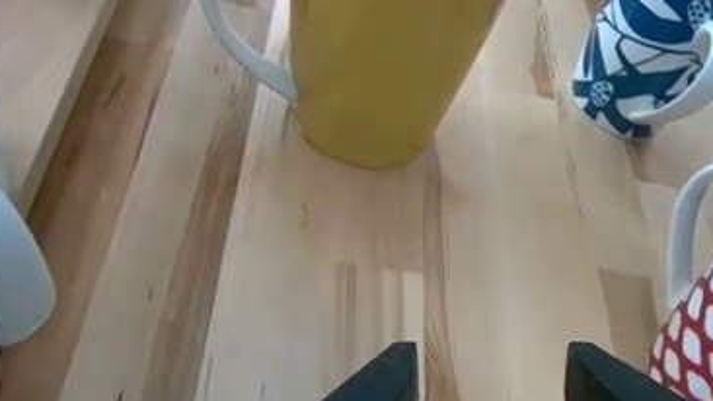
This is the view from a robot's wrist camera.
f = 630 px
greater camera distance (the point at x=4, y=236, the point at x=466, y=326) - The point at x=466, y=326.
camera-to-point at x=532, y=400 distance - 25.5 centimetres.
the point at x=240, y=166 distance to camera - 30.6 centimetres.
range offset the point at x=519, y=47 behind the point at x=236, y=158 - 10.9 centimetres.
distance from camera to the point at x=462, y=51 - 26.6 centimetres.
